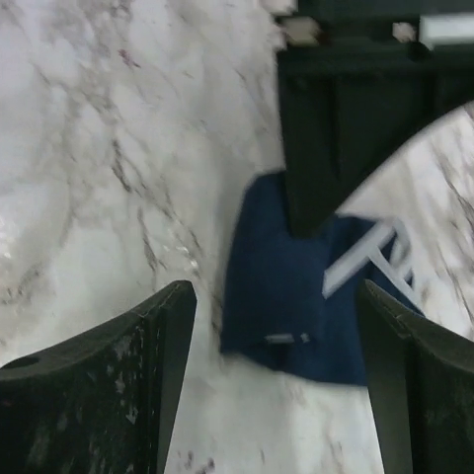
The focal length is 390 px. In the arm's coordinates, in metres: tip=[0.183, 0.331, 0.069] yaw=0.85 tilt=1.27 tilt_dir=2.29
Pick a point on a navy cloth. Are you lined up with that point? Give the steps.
Navy cloth: pixel (274, 278)
Spot straight below the gripper: (251, 305)
Error right in the image ≈ 0.009 m
Error up in the image ≈ 0.011 m
Image right, in the arm's axes = (cos(yaw), sin(yaw)) = (cos(0.85), sin(0.85)) = (0.660, 0.751)
Image up, in the arm's axes = (-sin(yaw), cos(yaw)) = (-0.751, 0.660)
Move = error right * image right + error up * image up = 0.009 * (0.660, 0.751) + 0.011 * (-0.751, 0.660) = (-0.002, 0.014) m
New position = tip + move = (0.183, 0.331) + (-0.002, 0.014) = (0.181, 0.345) m
Distance to move = sqrt((-0.002)^2 + 0.014^2) = 0.014 m
Lined up (within 0.02 m)? 0.014 < 0.02, so yes
